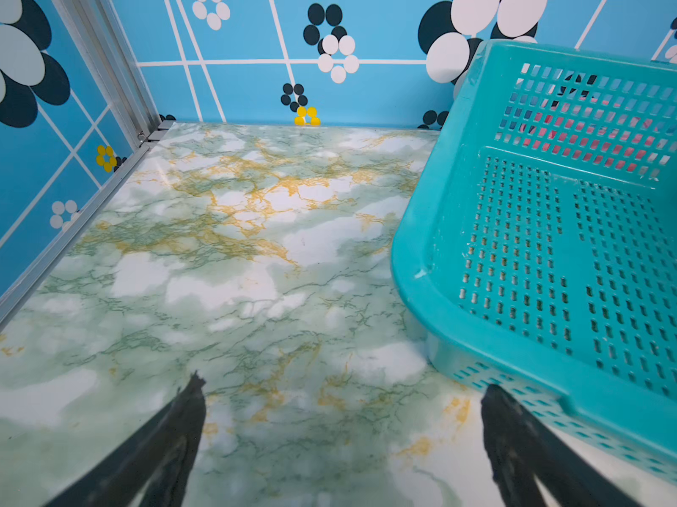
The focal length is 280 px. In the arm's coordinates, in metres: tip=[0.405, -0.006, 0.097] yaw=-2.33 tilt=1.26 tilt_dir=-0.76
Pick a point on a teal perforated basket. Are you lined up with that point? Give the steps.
Teal perforated basket: pixel (563, 241)
Where the gripper would land if lowered vertically: (334, 456)
Offset right in the image ≈ 0.207 m
Offset up in the image ≈ 0.151 m
Image right, in the arm's axes = (cos(yaw), sin(yaw)) = (cos(-2.33), sin(-2.33)) = (-0.688, -0.725)
Image up, in the arm's axes = (-sin(yaw), cos(yaw)) = (0.725, -0.688)
Move = offset right × image right + offset up × image up = 0.207 × (-0.688, -0.725) + 0.151 × (0.725, -0.688) = (-0.033, -0.254) m
Goal = tip + move = (0.405, -0.006) + (-0.033, -0.254) = (0.372, -0.260) m
Distance to move = √((-0.033)² + (-0.254)²) = 0.256 m
Lined up (within 0.02 m)? 0.256 ≥ 0.02, so no
